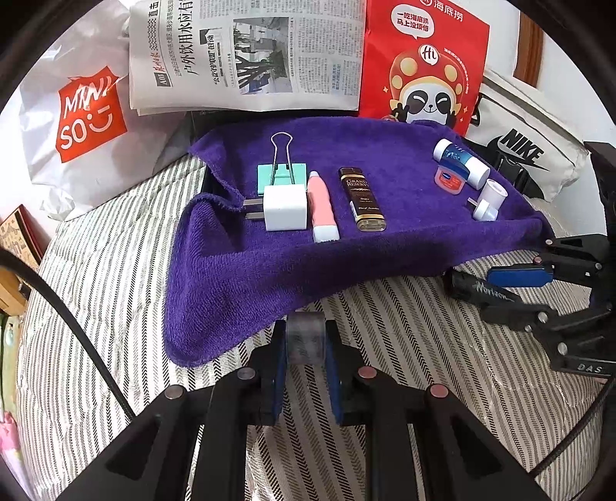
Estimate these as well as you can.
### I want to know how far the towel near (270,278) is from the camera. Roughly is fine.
111 millimetres

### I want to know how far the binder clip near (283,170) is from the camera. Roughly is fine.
183 millimetres

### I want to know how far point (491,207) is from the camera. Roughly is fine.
169 millimetres

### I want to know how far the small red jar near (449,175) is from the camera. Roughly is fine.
198 millimetres

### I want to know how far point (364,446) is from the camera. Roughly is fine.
88 millimetres

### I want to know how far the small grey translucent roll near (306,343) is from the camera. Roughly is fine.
111 millimetres

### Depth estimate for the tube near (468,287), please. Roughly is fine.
130 millimetres

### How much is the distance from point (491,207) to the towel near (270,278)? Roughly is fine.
215 millimetres

